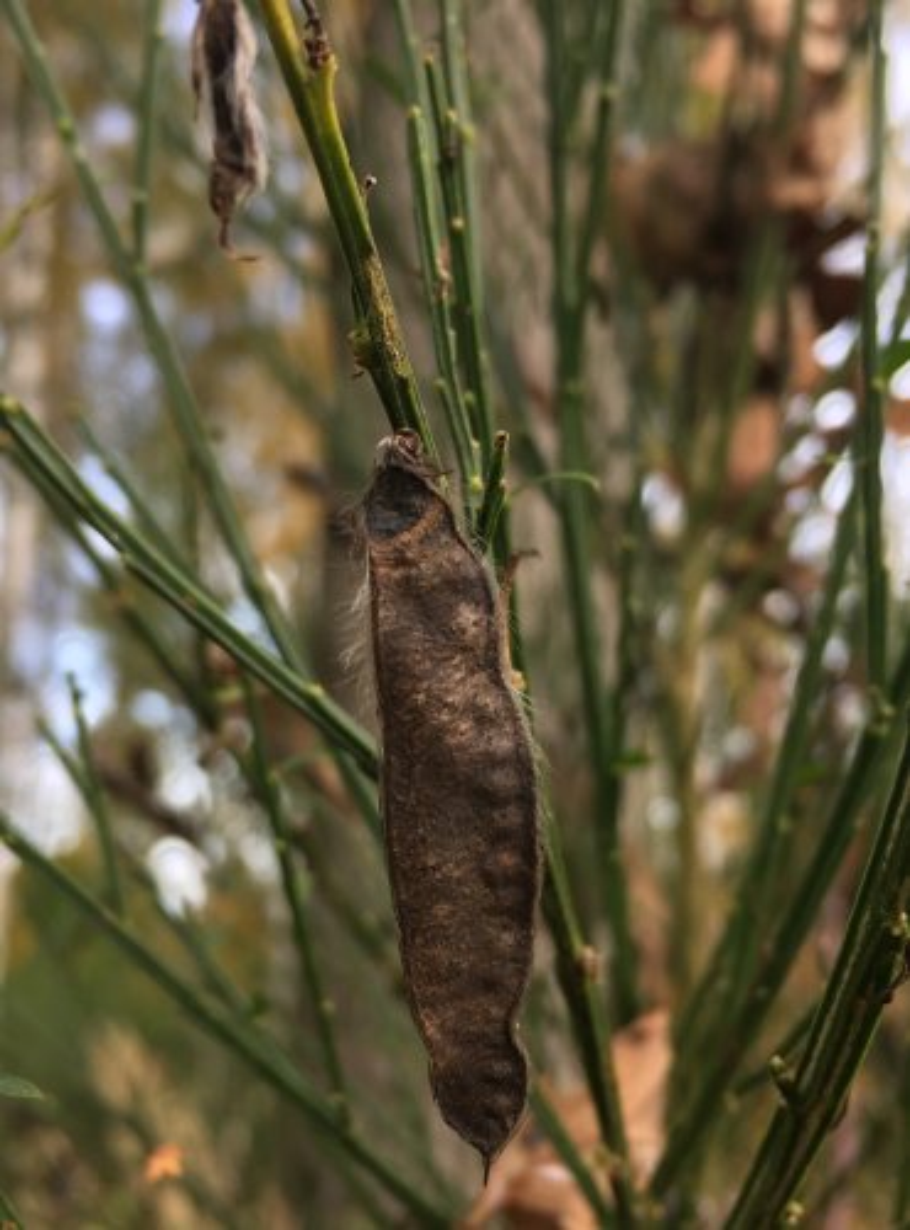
The range from the camera to the hairy seed pod @ <453, 798> is 13 cm.
Along the camera's viewing axis, point <859, 987> is 14 cm out.
The z-distance from the camera to point <443, 1027> is 14 cm.
The camera sees point <387, 581> at a depth of 14 cm.
The 3D distance between point <859, 987> and point <443, 1027> comes to 3 cm.
